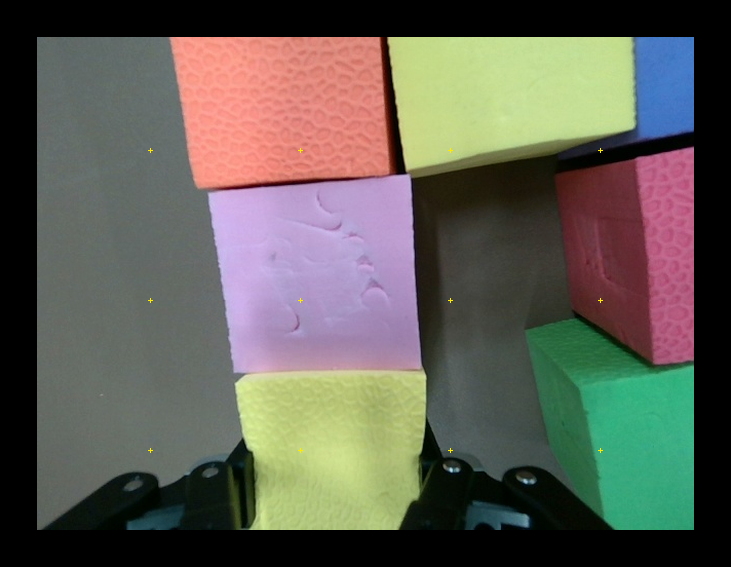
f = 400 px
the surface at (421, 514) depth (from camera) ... 8.7 cm
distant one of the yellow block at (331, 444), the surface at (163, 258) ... the surface at (163, 258)
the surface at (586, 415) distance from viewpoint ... 12.2 cm
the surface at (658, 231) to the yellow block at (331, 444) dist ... 11.5 cm
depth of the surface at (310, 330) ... 12.7 cm
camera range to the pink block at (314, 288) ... 12.4 cm
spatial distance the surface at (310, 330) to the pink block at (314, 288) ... 1.4 cm
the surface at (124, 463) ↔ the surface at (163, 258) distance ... 12.2 cm
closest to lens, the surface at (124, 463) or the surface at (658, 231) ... the surface at (658, 231)
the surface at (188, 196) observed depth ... 18.2 cm
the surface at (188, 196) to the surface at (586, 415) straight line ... 18.1 cm
